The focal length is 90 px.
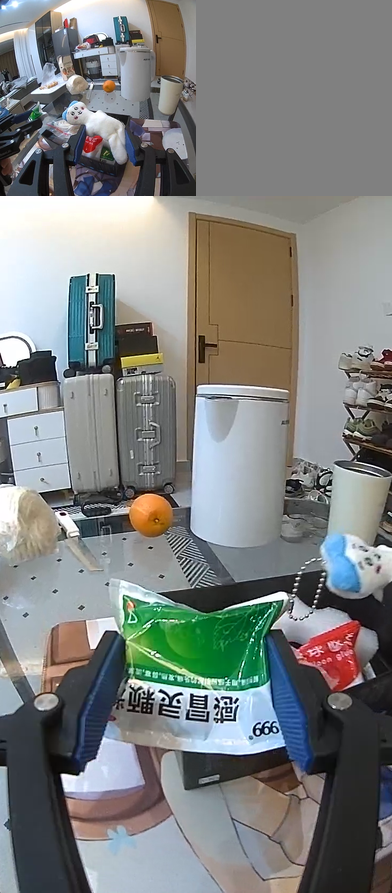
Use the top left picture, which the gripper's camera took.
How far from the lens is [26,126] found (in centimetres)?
11.8

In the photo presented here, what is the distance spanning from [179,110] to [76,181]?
421 millimetres

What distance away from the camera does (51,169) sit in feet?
0.516

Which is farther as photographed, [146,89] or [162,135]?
[146,89]

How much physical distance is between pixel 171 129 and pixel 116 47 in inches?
72.33

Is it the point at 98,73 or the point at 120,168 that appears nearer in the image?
the point at 120,168

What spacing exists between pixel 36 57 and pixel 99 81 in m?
2.369

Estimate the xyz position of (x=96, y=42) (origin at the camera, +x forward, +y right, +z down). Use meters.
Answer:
(1.946, -0.059, -1.333)

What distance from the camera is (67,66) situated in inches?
46.44

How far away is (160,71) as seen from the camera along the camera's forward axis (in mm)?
1933

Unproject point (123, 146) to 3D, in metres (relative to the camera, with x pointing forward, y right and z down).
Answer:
(0.096, 0.029, 0.057)

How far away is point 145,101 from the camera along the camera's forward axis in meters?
0.367

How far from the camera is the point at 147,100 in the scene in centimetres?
36.8

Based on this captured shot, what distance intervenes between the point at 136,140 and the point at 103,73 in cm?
206.5

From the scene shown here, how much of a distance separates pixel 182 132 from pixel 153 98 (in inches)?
8.48

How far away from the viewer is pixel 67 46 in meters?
1.933

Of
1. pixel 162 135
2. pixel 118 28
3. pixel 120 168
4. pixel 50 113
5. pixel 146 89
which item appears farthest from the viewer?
pixel 118 28

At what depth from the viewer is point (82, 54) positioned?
1968 millimetres

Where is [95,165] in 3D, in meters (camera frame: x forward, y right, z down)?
(0.130, -0.007, 0.114)

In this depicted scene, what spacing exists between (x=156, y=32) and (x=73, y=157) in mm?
2531

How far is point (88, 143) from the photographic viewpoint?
0.164 meters

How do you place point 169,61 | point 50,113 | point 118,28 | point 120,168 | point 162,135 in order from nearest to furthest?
1. point 120,168
2. point 162,135
3. point 50,113
4. point 118,28
5. point 169,61

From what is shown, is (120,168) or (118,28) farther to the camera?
(118,28)
